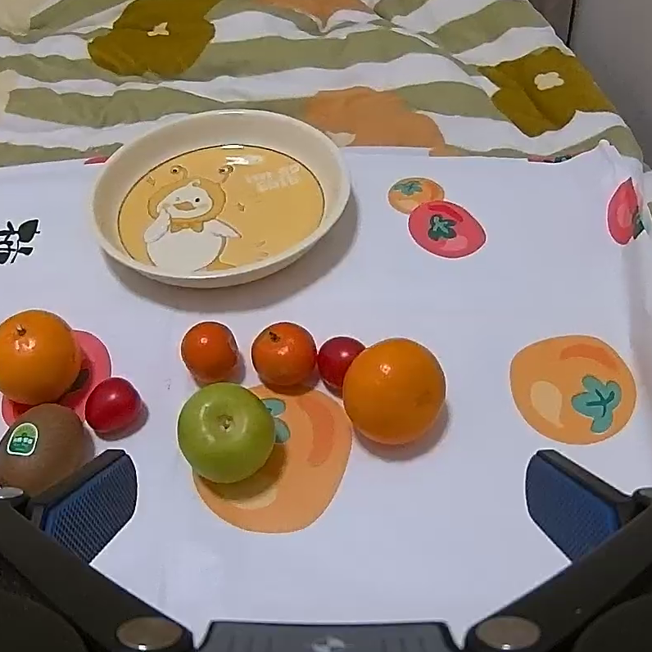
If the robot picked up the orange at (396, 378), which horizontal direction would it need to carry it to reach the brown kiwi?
left
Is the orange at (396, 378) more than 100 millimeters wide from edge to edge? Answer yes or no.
No
